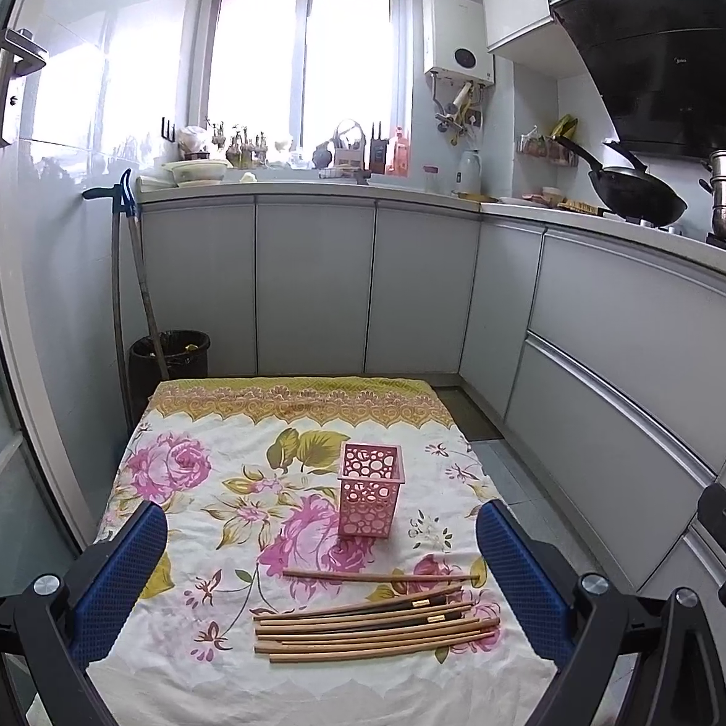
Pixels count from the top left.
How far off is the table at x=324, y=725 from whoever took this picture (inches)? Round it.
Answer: 10in
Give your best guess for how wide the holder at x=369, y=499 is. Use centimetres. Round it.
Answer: 7cm
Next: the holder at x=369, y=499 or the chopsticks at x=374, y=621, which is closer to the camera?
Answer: The chopsticks
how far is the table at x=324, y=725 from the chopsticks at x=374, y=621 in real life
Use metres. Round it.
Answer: 0.13m
